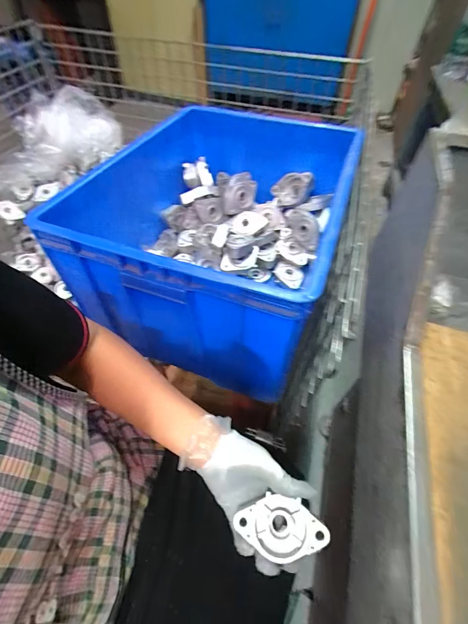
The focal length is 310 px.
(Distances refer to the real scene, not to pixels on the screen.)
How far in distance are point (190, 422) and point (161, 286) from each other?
0.562 ft

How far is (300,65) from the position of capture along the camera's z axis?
0.943 m

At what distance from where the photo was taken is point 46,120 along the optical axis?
1091 mm

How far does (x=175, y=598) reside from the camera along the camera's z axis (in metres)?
0.430

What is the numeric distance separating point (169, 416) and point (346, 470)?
2.594ft

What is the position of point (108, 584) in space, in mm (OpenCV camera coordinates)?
(-138, 299, 335)

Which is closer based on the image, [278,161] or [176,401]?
[176,401]

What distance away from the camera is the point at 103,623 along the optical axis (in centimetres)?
32.2

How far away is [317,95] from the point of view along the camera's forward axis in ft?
3.551

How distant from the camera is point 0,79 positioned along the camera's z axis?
104.5 cm

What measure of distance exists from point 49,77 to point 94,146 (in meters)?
0.274

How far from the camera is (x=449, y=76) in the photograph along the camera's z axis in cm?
152.4

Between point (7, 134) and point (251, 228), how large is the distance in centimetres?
100.1

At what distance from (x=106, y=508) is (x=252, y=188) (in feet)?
2.253

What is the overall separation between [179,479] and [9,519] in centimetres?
39.8

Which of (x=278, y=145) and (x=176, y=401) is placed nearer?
(x=176, y=401)

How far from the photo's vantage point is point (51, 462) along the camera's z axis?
22.8cm

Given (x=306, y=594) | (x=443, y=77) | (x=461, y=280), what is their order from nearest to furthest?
(x=461, y=280)
(x=306, y=594)
(x=443, y=77)

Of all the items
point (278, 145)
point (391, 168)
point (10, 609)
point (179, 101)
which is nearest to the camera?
point (10, 609)

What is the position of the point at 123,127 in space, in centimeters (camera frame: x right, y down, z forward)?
(-45.6, -76.6, 126.5)

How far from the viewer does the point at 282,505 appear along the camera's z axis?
353 mm

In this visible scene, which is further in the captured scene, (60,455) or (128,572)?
(128,572)

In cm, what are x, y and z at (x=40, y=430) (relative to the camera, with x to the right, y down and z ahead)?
(-14.4, 8.8, 22.8)
